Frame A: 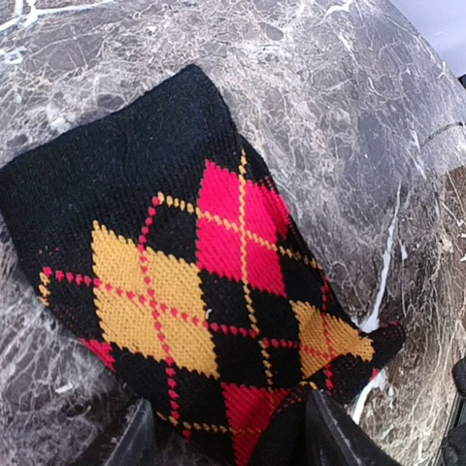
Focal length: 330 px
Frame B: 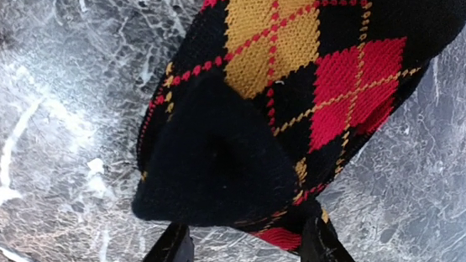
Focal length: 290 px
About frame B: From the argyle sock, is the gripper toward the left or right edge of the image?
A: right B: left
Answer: B
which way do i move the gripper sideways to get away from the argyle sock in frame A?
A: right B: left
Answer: A
